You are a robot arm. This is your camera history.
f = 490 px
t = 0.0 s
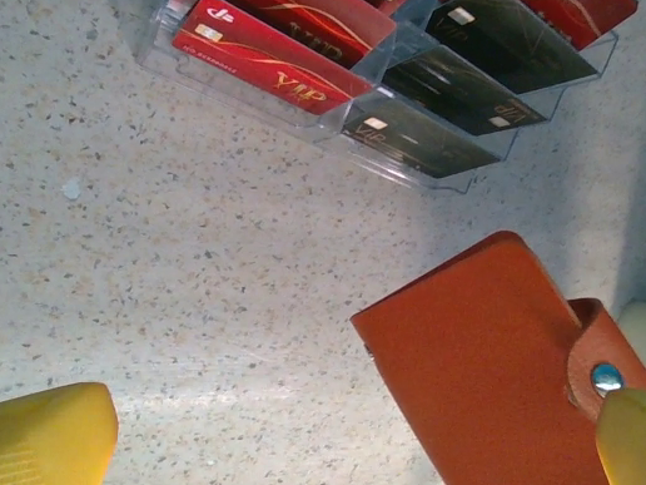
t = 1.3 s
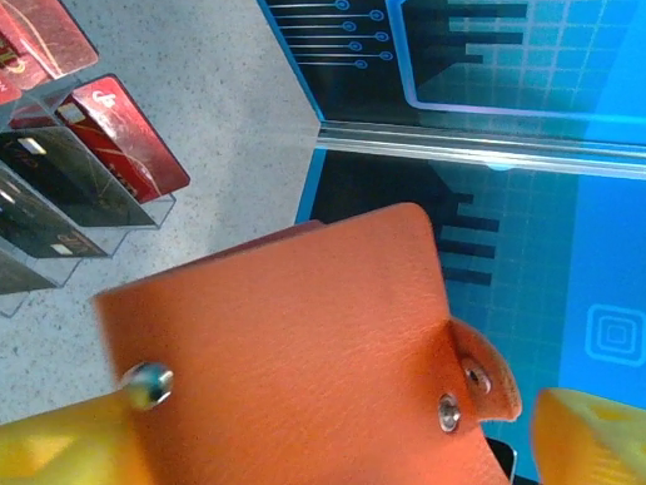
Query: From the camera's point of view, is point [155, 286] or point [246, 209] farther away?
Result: point [246, 209]
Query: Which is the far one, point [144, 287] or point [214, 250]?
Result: point [214, 250]
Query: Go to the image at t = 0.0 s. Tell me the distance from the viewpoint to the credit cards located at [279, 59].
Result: 8.9 in
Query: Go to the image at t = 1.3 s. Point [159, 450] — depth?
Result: 3.2 in
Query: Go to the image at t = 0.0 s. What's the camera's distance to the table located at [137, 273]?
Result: 10.0 in
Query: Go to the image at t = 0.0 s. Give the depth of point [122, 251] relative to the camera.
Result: 9.8 in
